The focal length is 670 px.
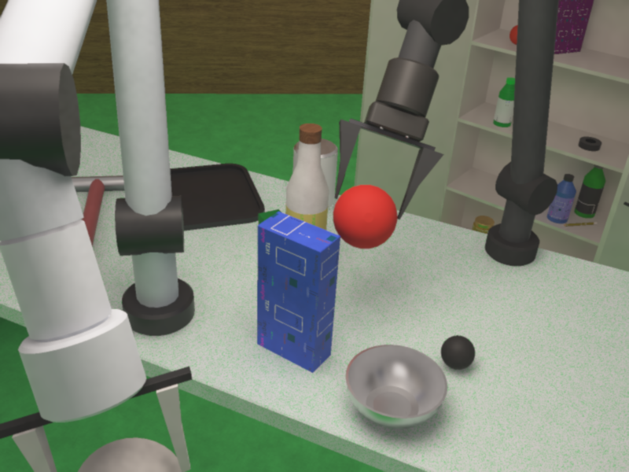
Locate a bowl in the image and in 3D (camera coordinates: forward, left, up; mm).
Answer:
(395, 385), at (816, -99, -181)

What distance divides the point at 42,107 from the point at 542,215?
2.011m

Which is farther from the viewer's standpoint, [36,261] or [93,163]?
[93,163]

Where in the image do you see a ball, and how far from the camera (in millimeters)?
(457, 352), 827 millimeters

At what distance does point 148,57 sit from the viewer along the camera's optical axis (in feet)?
2.427

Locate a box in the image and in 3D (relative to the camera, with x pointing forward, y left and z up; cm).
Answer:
(296, 289), at (78.4, 2.1, -6.3)

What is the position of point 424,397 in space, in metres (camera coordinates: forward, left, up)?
(0.793, -0.130, -0.190)

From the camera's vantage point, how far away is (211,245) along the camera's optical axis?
1061 millimetres

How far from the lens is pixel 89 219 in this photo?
106.0 centimetres

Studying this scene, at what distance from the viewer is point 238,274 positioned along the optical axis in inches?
39.31

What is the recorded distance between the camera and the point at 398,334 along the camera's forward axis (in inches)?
35.56

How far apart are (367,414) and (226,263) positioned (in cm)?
37.5

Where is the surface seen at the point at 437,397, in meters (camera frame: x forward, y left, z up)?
(0.773, -0.141, -0.186)

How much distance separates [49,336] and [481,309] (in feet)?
2.201

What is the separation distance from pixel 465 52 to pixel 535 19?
1.298m

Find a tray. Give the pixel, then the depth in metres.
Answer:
(216,195), 1.187 metres

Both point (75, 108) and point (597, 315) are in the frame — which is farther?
point (597, 315)

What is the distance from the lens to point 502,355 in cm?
87.9

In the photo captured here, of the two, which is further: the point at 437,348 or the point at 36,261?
the point at 437,348

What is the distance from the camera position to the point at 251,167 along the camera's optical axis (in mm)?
2950

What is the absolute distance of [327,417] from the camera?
2.547 ft
